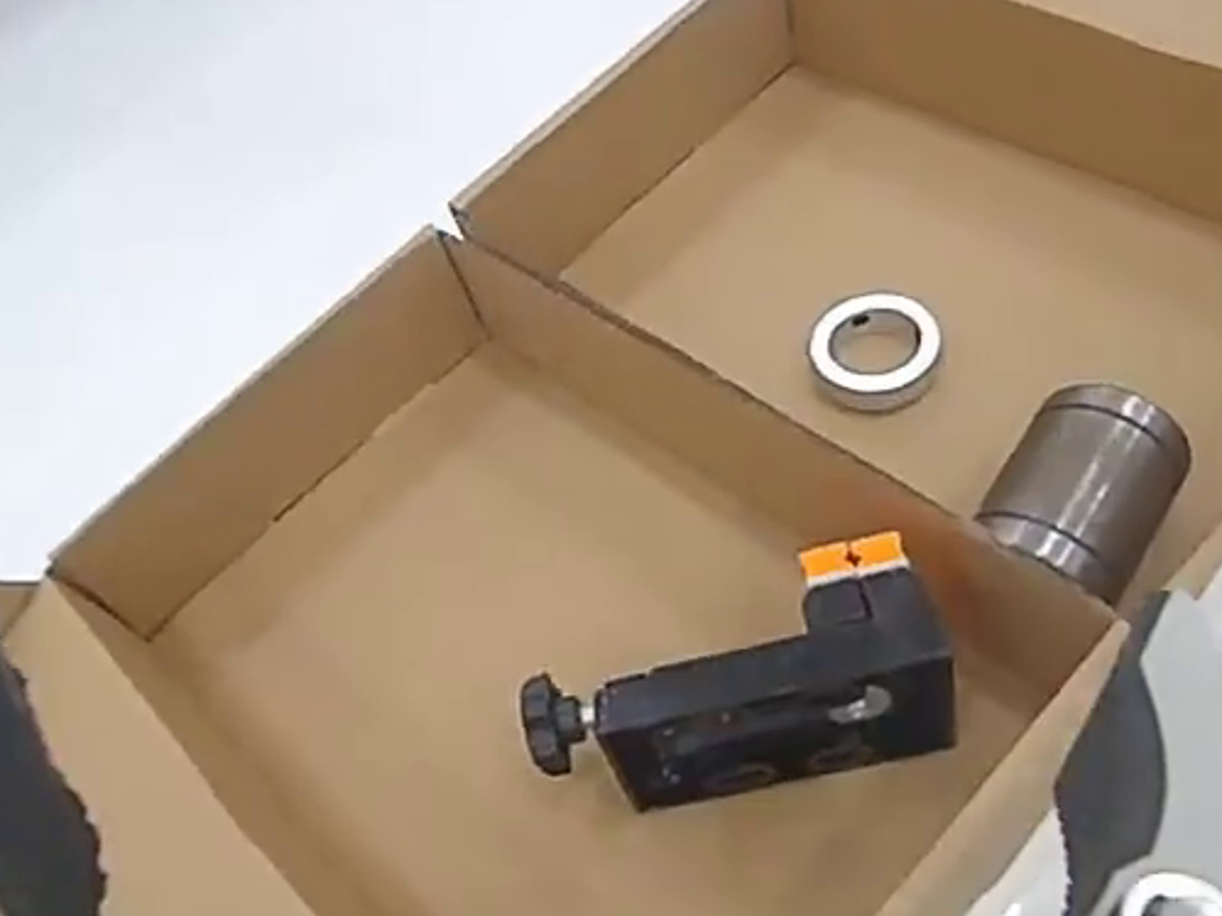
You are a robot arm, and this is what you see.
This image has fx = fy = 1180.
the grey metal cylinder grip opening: 1.9 inches
